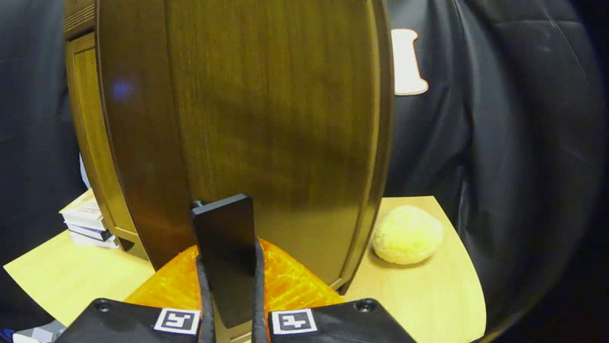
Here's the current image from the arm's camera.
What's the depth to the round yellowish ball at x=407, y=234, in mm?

It's roughly 257 mm from the lens.

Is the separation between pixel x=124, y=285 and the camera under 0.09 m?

nope

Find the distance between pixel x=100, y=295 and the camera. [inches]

It's about 6.6 in away.

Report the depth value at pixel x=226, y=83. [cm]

About 10.9 cm from the camera.

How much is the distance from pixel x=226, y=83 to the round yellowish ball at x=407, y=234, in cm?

About 25.3 cm.

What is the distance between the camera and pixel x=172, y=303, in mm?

Maybe 63 mm.

